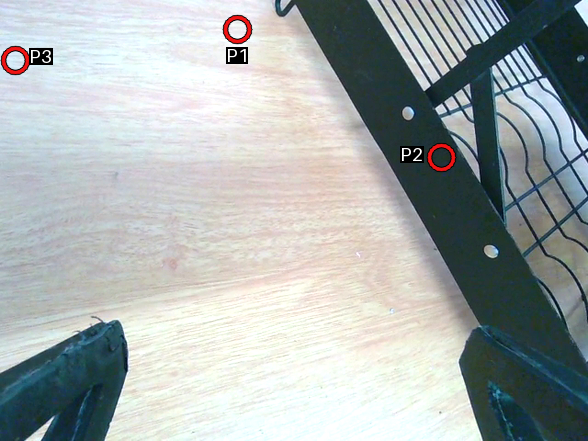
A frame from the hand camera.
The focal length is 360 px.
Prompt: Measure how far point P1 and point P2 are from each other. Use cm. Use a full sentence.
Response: From point P1 to point P2 it is 17.1 centimeters.

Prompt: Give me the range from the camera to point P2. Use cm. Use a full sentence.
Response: The range from the camera to point P2 is 22.2 centimeters.

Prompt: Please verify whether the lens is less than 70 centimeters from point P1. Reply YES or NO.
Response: YES

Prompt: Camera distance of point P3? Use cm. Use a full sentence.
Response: Along the camera's viewing axis, point P3 is 19.3 centimeters out.

